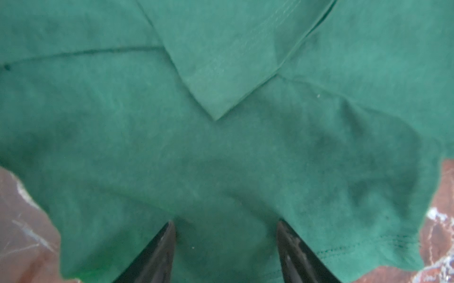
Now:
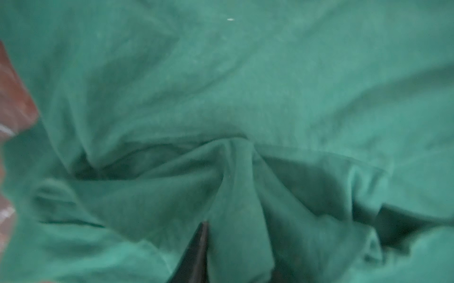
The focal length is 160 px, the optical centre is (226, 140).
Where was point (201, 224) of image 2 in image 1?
moved
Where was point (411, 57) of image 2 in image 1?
out of view
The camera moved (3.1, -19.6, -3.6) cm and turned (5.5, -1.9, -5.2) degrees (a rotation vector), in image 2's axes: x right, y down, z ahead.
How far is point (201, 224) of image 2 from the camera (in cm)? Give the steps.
Same point in image 1: it moved, so can't triangulate
Depth ≈ 8.9 cm
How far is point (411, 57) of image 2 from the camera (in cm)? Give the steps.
Same point in image 1: out of view, so can't triangulate
Depth ≈ 11.4 cm
